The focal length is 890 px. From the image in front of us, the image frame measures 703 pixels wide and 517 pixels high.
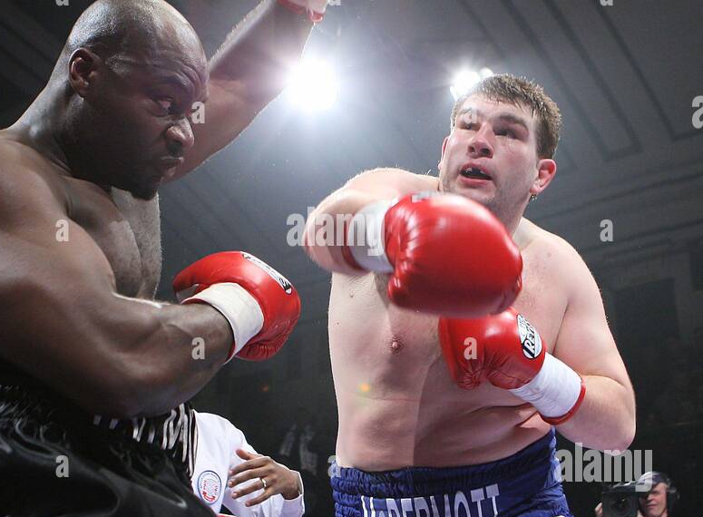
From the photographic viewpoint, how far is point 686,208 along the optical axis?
27.4ft

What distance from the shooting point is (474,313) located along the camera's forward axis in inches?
50.7

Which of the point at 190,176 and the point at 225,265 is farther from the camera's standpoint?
the point at 190,176

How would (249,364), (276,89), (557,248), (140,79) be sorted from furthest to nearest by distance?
(249,364) → (557,248) → (276,89) → (140,79)

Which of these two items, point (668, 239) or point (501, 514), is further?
point (668, 239)

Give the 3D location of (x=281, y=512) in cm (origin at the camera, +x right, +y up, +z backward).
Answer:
(-19, -69, -242)

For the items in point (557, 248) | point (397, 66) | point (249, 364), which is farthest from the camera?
point (249, 364)

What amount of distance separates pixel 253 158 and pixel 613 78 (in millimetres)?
3407

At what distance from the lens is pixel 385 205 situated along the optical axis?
57.6 inches

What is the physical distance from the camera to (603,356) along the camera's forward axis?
1893 mm

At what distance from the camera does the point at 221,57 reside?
5.10 ft

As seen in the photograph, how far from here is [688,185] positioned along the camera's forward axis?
8.26 metres

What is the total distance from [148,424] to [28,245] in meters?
0.26

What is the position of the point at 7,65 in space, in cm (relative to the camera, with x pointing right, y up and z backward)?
(-284, 159, -737)

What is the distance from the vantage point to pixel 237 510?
2.52m

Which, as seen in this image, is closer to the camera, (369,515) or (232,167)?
(369,515)

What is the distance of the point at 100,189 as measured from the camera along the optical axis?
1127 millimetres

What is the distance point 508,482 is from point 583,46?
651 cm

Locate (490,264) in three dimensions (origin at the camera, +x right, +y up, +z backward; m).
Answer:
(0.20, -0.01, -1.28)

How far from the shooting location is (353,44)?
7781 millimetres

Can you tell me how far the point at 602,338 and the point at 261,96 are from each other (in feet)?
2.97

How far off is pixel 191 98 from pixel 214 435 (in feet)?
5.55

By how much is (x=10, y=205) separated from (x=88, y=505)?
0.33 metres
